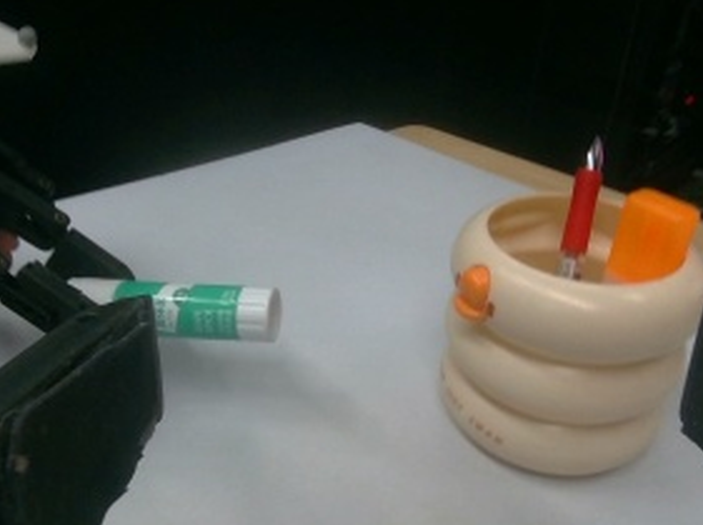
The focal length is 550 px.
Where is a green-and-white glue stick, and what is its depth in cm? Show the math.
Location: (203, 311)
Edge pixels: (173, 337), (176, 287)
Span in pixels = sqrt((176 - 173)^2 + (337 - 287)^2) = 50 px
Physical span ≈ 2.2 cm
Distance = focal length * physical span / span in pixels = 550 * 2.2 / 50 = 24.2 cm
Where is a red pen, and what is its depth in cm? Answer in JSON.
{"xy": [589, 176], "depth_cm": 24.3}
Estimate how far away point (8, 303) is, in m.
0.22
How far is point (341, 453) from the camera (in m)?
0.25
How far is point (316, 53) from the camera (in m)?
1.03
